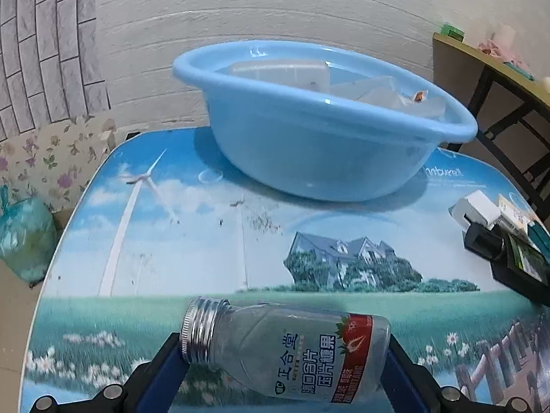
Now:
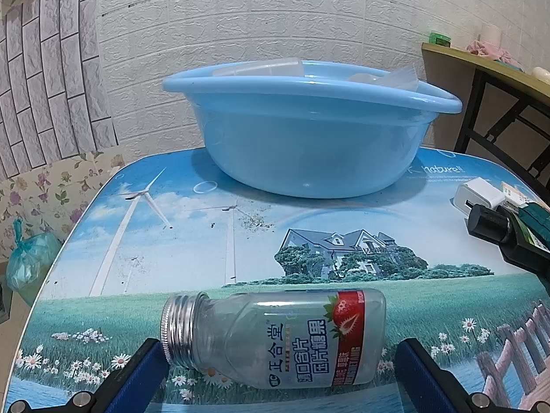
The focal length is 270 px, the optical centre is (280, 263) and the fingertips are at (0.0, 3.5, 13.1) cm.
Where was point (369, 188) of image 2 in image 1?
[374, 194]
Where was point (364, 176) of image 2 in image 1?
[371, 184]
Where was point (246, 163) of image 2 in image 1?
[256, 160]
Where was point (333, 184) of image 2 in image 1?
[340, 188]
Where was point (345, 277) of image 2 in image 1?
[348, 288]
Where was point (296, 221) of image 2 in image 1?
[303, 223]
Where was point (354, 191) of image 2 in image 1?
[360, 196]
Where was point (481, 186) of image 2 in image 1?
[480, 201]
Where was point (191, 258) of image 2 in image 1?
[202, 260]
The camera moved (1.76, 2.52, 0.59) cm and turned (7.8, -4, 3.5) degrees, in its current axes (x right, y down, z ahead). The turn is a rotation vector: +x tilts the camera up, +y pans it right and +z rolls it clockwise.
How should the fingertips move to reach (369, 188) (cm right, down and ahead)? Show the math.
In image 1: (374, 194)
Lens distortion: small
Corrected for the turn = (374, 194) rotated by (-7.8, 4, -3.5) degrees = (390, 225)
Parallax in y = 225 - 188 = 37 px
Pixels from centre = 225 - 263 = -38 px
Depth = (focal length * move down - pixels from centre * move ahead) / parallax = (270 * 2.52 - (-38) * 0.59) / 37 = (680.4 - (-22.42)) / 37 = 702.82 / 37 = 19.0 cm
Right of the camera: about 6.7 cm
Down from the camera: about -5.6 cm
From the fingertips = (right, down, depth) - fingertips = (6.7, -5.6, 19.0) - (0.0, 3.5, 13.1) = (6.7, -9.1, 5.9) cm
If I closed now, would that point be between the fingertips? no
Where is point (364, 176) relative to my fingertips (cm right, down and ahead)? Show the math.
In image 1: (371, 184)
Lens distortion: small
Corrected for the turn = (371, 184) rotated by (-7.8, 4, -3.5) degrees = (385, 215)
Parallax in y = 215 - 176 = 39 px
Pixels from centre = 215 - 263 = -48 px
Depth = (focal length * move down - pixels from centre * move ahead) / parallax = (270 * 2.52 - (-48) * 0.59) / 39 = (680.4 - (-28.32)) / 39 = 708.72 / 39 = 18.2 cm
Right of the camera: about 6.2 cm
Down from the camera: about -6.3 cm
From the fingertips = (right, down, depth) - fingertips = (6.2, -6.3, 18.2) - (0.0, 3.5, 13.1) = (6.2, -9.8, 5.1) cm
If I closed now, would that point be between the fingertips? no
